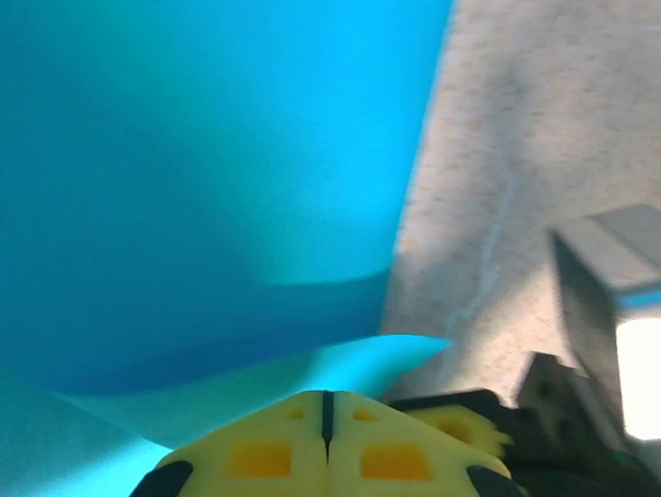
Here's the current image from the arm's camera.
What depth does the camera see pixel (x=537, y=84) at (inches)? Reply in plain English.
From the lens, pixel (x=537, y=84) is about 5.9 in away.
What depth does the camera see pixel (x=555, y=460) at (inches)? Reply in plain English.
From the lens, pixel (x=555, y=460) is about 4.7 in away.
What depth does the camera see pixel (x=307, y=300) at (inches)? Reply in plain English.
From the lens, pixel (x=307, y=300) is about 4.2 in away.
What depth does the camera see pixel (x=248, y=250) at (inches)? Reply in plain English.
From the lens, pixel (x=248, y=250) is about 3.5 in away.
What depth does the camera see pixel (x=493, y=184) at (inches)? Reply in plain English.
From the lens, pixel (x=493, y=184) is about 6.0 in away.
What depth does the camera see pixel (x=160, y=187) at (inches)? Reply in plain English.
From the lens, pixel (x=160, y=187) is about 2.8 in away.
